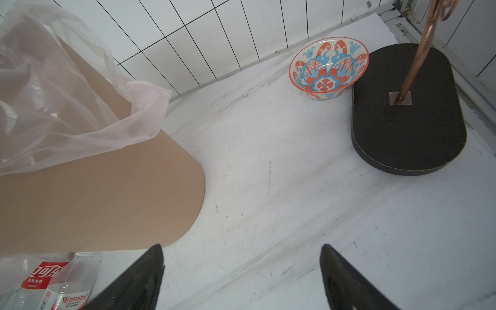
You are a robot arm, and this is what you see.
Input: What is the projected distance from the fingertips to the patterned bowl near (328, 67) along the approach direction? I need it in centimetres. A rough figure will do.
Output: Approx. 32 centimetres.
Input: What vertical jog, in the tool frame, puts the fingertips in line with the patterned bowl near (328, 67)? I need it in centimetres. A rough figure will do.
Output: Up by 8 centimetres.
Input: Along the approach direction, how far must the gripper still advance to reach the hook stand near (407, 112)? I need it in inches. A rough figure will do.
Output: Approx. 8 inches.
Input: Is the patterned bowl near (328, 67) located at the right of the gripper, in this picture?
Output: Yes.
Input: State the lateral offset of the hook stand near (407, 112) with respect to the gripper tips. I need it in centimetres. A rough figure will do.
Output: Right by 24 centimetres.
